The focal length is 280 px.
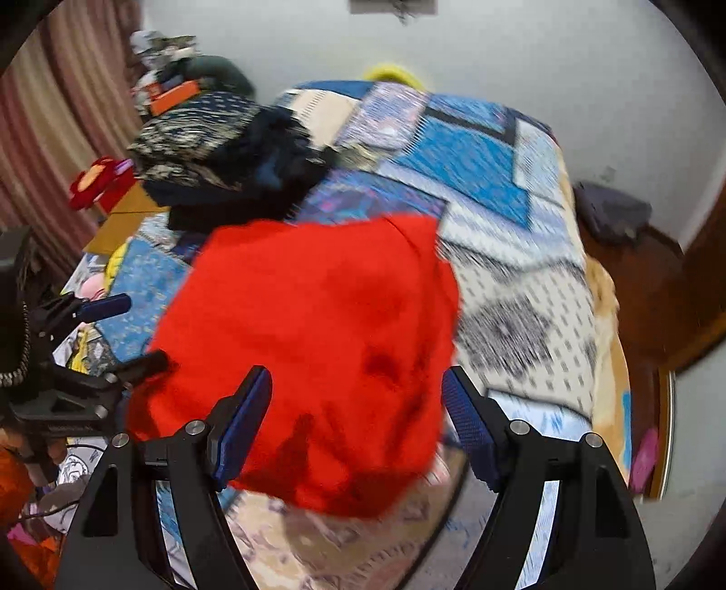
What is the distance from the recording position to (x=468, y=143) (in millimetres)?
497

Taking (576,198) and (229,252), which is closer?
(229,252)

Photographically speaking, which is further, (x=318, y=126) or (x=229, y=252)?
(x=318, y=126)

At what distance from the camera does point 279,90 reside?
49.77 inches

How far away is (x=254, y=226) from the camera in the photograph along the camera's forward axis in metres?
0.272

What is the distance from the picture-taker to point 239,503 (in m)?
0.147

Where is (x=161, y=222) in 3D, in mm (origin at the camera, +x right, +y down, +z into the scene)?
(-373, -150, 432)

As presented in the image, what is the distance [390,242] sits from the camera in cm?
20.2

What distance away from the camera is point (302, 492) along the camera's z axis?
0.127 m

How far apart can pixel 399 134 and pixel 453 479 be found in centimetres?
60.4

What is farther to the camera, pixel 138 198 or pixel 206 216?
pixel 138 198

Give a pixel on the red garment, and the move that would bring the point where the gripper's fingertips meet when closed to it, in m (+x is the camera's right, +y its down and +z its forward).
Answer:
(317, 345), offset (-0.025, -0.007, 0.051)

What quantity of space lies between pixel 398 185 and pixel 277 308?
0.284 metres

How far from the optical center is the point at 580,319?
22.2 cm

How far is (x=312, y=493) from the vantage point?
12.7 centimetres

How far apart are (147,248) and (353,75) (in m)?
1.332

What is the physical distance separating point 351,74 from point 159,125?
127.9 centimetres

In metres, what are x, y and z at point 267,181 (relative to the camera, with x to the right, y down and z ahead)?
(-0.109, -0.150, 0.319)
